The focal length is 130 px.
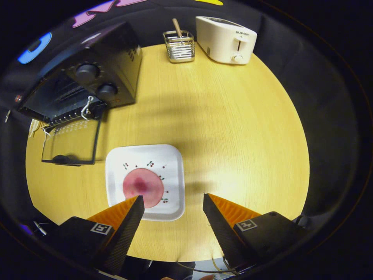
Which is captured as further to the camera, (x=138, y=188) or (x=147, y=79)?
(x=147, y=79)

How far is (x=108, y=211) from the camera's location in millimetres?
85

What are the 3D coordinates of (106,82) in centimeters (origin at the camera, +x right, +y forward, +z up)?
(-14.2, 17.2, 12.2)

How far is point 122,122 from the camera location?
0.255 metres

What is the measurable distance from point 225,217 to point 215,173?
0.423 feet

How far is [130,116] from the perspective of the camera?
0.846 ft

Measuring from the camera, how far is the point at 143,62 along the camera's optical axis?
1.048 feet

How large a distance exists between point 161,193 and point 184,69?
0.349 meters

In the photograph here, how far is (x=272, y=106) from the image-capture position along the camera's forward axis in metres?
0.252

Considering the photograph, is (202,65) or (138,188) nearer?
(138,188)

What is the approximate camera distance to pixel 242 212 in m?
0.092

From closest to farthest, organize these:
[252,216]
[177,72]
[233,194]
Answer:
[252,216], [233,194], [177,72]

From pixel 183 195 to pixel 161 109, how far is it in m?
0.203

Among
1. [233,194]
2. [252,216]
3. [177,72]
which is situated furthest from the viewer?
[177,72]

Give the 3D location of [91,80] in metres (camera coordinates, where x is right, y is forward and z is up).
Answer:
(-0.161, 0.144, 0.122)

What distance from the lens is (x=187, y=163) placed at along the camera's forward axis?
0.734 ft

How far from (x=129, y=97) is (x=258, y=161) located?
12.14 inches

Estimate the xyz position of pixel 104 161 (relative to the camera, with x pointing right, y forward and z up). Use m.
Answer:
(-0.179, 0.229, -0.055)

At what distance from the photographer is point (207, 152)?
22.8 centimetres

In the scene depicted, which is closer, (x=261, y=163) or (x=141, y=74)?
(x=261, y=163)

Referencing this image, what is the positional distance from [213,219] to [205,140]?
164mm

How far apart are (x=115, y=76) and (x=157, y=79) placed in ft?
0.471

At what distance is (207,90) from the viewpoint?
0.885ft
